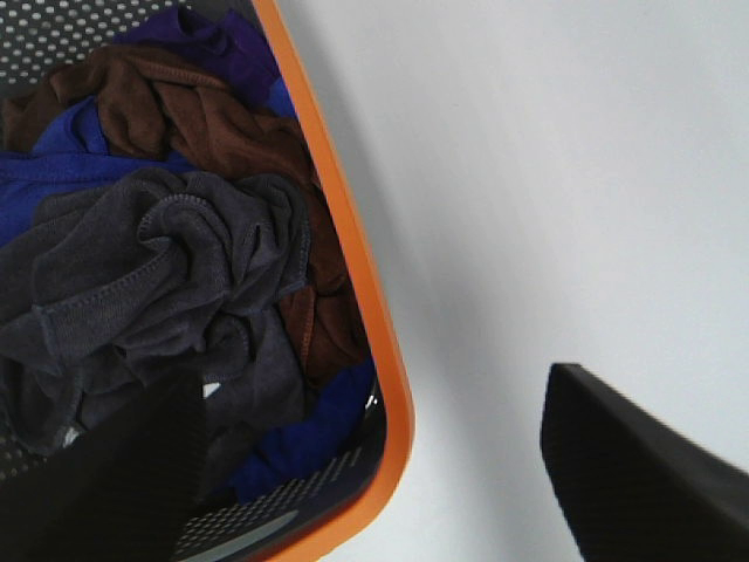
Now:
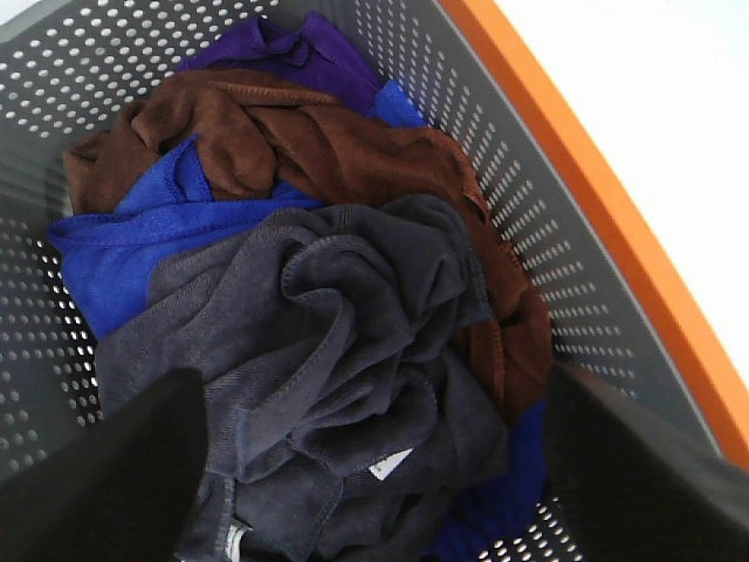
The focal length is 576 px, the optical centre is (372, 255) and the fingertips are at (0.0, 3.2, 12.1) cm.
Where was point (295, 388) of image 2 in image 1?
[98, 305]
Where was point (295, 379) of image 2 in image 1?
[96, 297]
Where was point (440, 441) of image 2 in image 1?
[245, 383]
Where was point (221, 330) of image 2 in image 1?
[82, 260]
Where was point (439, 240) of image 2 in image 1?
[257, 209]
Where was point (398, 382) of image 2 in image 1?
[221, 328]
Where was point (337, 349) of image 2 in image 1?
[150, 284]
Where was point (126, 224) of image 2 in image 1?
[30, 162]
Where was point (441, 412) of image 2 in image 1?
[253, 359]
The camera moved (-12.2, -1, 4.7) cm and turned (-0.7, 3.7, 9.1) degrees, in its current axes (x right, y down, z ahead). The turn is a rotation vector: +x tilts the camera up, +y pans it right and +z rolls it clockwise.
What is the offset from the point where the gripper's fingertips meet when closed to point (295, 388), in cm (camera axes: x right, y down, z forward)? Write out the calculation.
Same point in image 1: (98, 305)
Lens distortion: small
Corrected for the turn = (98, 305) rotated by (0.7, -3.7, -9.1) degrees = (63, 347)
Disparity in x = 63 − 295 = -232 px
Pixels from centre = 63 − 372 = -309 px
Depth = (focal length × move right − pixels from centre × move ahead) ÷ disparity = (576 × (-12.2) − (-309) × 4.7) ÷ (-232) = (-7027.2 − (-1452.3)) ÷ (-232) = -5574.9 ÷ (-232) = 24.0 cm
Right of the camera = (x − centre x) × depth ÷ focal length = (295 − 372) × 24.0 ÷ 576 = -3.2 cm
Down from the camera = (y − centre y) × depth ÷ focal length = (388 − 255) × 24.0 ÷ 576 = 5.5 cm
From the fingertips = (right, down, depth) − fingertips = (-3.2, 5.5, 24.0) − (0.0, 3.2, 12.1) = (-3.2, 2.3, 11.9) cm
Between the fingers? no
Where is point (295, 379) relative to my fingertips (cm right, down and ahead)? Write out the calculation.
Same point in image 1: (96, 297)
Lens distortion: small
Corrected for the turn = (96, 297) rotated by (0.7, -3.7, -9.1) degrees = (59, 339)
Disparity in x = 59 − 295 = -236 px
Pixels from centre = 59 − 372 = -313 px
Depth = (focal length × move right − pixels from centre × move ahead) ÷ disparity = (576 × (-12.2) − (-313) × 4.7) ÷ (-236) = (-7027.2 − (-1471.1)) ÷ (-236) = -5556.1 ÷ (-236) = 23.5 cm
Right of the camera = (x − centre x) × depth ÷ focal length = (295 − 372) × 23.5 ÷ 576 = -3.1 cm
Down from the camera = (y − centre y) × depth ÷ focal length = (379 − 255) × 23.5 ÷ 576 = 5.1 cm
From the fingertips = (right, down, depth) − fingertips = (-3.1, 5.1, 23.5) − (0.0, 3.2, 12.1) = (-3.1, 1.9, 11.4) cm
Between the fingers? no
